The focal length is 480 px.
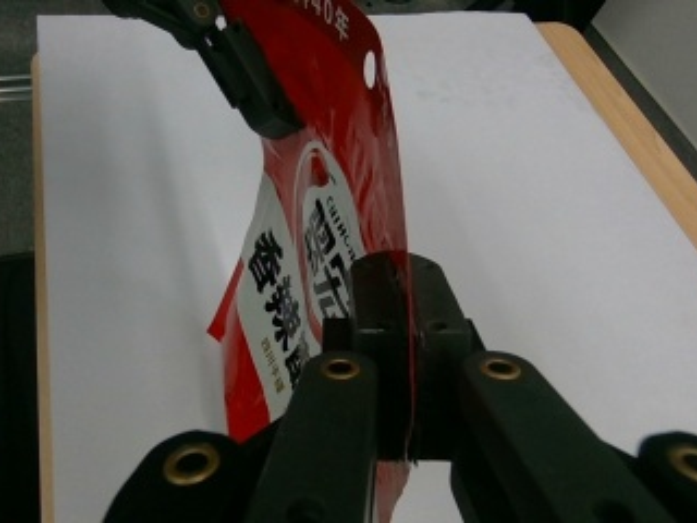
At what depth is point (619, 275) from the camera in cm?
37.6

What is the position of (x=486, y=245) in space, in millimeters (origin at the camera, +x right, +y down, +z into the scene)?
(108, -13, 368)

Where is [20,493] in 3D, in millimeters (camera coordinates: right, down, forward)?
(-212, 150, 304)

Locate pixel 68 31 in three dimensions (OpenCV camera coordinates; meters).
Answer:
(-0.242, -0.199, 0.406)

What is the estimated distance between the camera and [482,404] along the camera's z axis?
6.7 centimetres

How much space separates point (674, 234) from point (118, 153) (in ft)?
1.519

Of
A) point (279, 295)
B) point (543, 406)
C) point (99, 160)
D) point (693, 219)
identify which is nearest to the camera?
point (543, 406)

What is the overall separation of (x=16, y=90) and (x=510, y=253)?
139.4 centimetres

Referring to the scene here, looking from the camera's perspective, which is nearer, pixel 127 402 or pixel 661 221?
pixel 127 402

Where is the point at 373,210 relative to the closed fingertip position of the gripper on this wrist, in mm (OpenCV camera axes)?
(-3, -19, 0)

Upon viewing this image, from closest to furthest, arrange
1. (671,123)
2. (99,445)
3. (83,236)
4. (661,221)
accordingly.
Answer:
(99,445) → (83,236) → (661,221) → (671,123)

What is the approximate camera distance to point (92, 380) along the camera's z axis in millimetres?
271

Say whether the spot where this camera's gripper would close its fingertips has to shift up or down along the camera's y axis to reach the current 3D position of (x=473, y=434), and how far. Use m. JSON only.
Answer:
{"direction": "down", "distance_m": 0.020}

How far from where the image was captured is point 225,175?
0.359 m

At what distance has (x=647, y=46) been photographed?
1.395 metres

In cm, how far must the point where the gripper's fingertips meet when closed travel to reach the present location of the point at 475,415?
4.8

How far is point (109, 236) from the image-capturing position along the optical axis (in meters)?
0.317

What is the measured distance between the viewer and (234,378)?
23.9 cm

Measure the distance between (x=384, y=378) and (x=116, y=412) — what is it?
23.5cm

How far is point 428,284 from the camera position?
0.336 ft

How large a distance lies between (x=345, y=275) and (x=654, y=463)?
9.2 centimetres

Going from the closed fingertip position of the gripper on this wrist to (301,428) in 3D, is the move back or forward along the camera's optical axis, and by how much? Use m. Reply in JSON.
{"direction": "back", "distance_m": 0.050}

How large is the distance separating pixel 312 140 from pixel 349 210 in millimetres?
40

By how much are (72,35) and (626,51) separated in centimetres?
159.5

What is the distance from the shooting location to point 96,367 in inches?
10.81

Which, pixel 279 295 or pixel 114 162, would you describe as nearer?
pixel 279 295

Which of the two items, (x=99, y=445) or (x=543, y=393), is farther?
(x=99, y=445)
